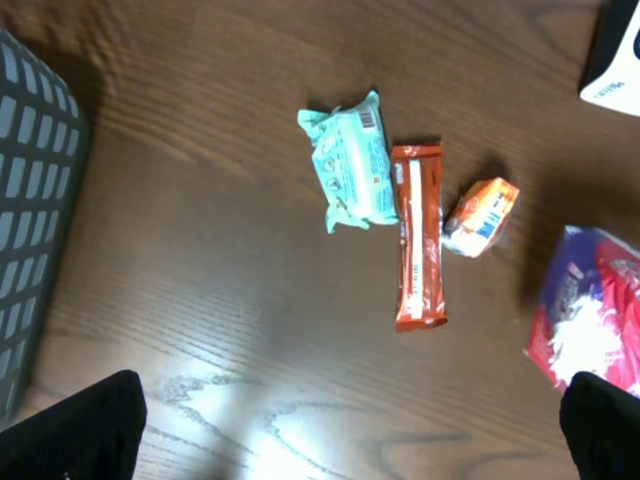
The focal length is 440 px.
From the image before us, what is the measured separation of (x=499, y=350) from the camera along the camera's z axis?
440 millimetres

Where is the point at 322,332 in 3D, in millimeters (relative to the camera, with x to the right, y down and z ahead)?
(3, 92, 433)

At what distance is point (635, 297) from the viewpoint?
0.957 ft

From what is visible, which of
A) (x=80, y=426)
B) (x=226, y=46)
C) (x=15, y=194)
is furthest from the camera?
(x=226, y=46)

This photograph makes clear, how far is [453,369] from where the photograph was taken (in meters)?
0.44

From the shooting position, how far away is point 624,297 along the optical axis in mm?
299

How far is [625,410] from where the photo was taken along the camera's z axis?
0.07 m

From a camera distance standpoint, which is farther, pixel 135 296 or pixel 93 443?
pixel 135 296

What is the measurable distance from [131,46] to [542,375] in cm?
52.1

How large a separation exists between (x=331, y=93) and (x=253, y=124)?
3.17 inches

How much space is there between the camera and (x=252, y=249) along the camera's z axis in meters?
0.43

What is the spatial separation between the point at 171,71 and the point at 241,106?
2.79 inches

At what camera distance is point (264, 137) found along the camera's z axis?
0.42 m

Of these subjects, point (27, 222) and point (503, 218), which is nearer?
point (27, 222)

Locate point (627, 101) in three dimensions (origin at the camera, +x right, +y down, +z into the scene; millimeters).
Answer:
(302, -136, 405)

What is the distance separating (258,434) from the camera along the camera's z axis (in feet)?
1.43

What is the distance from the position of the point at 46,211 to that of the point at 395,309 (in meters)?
0.32

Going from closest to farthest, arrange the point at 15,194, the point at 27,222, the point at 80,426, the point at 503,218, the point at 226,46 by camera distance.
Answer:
the point at 80,426 → the point at 15,194 → the point at 27,222 → the point at 503,218 → the point at 226,46

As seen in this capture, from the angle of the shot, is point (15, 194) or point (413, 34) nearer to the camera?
point (15, 194)

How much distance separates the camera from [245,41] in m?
0.42

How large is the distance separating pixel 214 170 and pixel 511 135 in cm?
29.6

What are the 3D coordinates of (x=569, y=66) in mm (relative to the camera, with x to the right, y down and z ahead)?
(256, -178, 428)

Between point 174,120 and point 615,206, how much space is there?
0.45 metres
